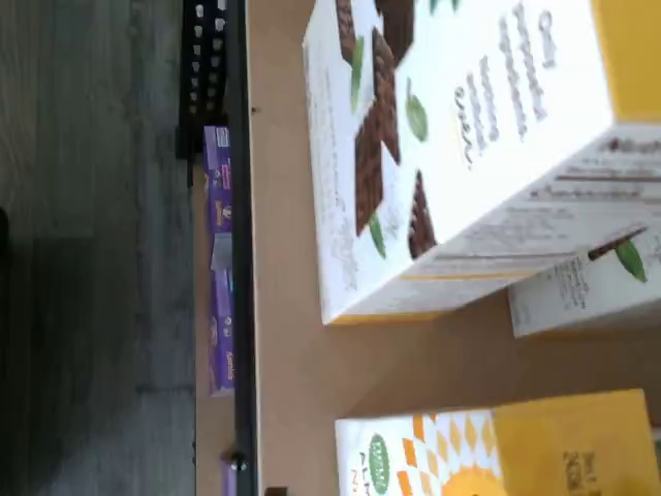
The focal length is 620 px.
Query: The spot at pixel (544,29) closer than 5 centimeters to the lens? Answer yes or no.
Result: no
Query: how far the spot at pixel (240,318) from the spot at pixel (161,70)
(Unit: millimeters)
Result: about 873 millimeters
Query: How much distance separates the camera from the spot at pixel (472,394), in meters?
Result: about 0.282 meters
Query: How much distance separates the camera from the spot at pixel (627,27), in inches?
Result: about 3.8 inches
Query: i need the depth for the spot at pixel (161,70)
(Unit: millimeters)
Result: about 1066 millimeters
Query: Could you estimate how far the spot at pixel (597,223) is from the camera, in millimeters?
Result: about 146 millimeters
